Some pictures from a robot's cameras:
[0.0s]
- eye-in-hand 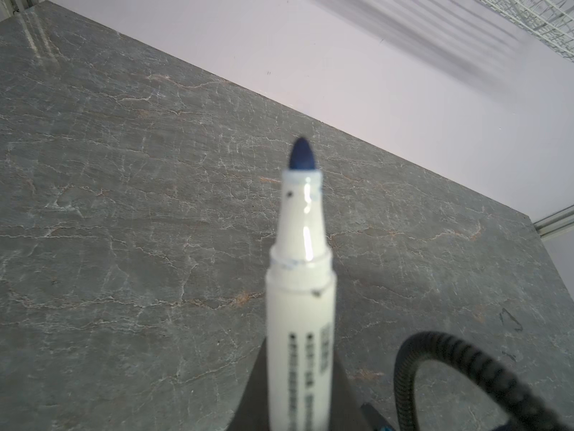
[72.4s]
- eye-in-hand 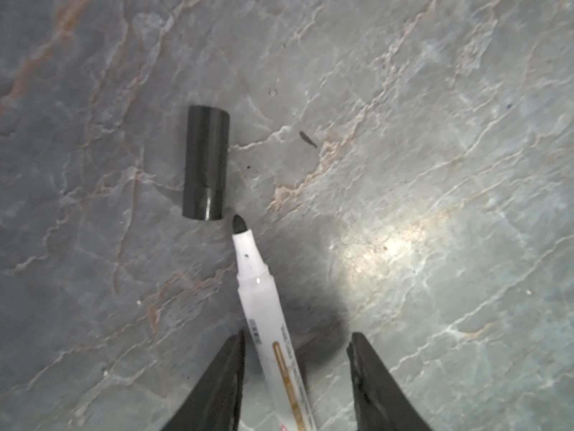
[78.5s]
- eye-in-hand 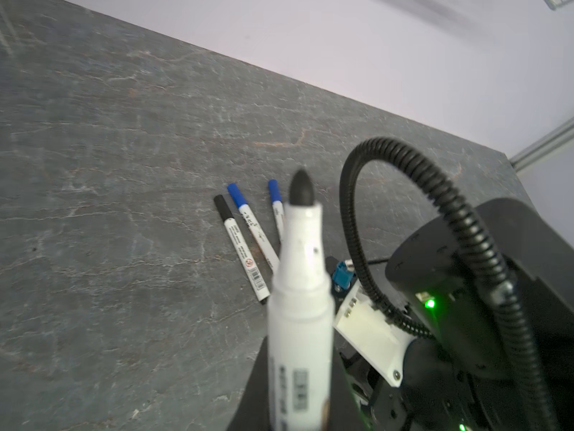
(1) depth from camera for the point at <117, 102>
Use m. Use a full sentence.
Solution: From where the picture was taken, the point at <117, 102> is about 0.338 metres away.
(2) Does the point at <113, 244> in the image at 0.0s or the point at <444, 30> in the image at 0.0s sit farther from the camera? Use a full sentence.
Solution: Looking at the point at <113, 244> in the image at 0.0s and the point at <444, 30> in the image at 0.0s, the one further back is the point at <444, 30> in the image at 0.0s.
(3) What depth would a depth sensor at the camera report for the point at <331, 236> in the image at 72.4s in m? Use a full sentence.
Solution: Measured from the camera, the point at <331, 236> in the image at 72.4s is 0.096 metres away.
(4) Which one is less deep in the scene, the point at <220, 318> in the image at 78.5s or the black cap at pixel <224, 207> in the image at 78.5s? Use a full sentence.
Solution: Comparing the point at <220, 318> in the image at 78.5s with the black cap at pixel <224, 207> in the image at 78.5s, the nearer to the camera is the point at <220, 318> in the image at 78.5s.
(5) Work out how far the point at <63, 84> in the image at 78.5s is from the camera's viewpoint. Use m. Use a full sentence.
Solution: As far as I can tell, the point at <63, 84> in the image at 78.5s is 0.325 metres from the camera.
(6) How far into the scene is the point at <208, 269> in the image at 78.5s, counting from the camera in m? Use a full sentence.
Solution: The camera sees the point at <208, 269> in the image at 78.5s at a depth of 0.277 metres.
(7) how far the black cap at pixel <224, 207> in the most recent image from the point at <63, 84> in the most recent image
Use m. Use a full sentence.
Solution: A string stretched from the black cap at pixel <224, 207> in the most recent image to the point at <63, 84> in the most recent image would measure 0.267 metres.
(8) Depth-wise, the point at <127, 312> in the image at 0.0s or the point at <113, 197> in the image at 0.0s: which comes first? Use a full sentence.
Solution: Weighing the point at <127, 312> in the image at 0.0s against the point at <113, 197> in the image at 0.0s for camera distance, the nearer is the point at <127, 312> in the image at 0.0s.
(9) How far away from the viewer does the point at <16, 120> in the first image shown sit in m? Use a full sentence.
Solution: From where the picture was taken, the point at <16, 120> in the first image shown is about 0.283 metres away.
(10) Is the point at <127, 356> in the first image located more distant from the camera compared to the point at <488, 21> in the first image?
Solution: No.
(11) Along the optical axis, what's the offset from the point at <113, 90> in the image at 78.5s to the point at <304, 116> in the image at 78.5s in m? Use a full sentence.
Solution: Measured from the camera, the point at <304, 116> in the image at 78.5s sits behind the point at <113, 90> in the image at 78.5s by 0.106 metres.
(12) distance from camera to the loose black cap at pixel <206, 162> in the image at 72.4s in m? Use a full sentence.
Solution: Measured from the camera, the loose black cap at pixel <206, 162> in the image at 72.4s is 0.079 metres away.
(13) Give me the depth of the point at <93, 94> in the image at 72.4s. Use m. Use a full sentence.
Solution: The point at <93, 94> in the image at 72.4s has a depth from the camera of 0.085 metres.
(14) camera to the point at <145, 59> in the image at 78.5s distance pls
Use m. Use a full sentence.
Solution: Relative to the camera, the point at <145, 59> in the image at 78.5s sits at a depth of 0.392 metres.
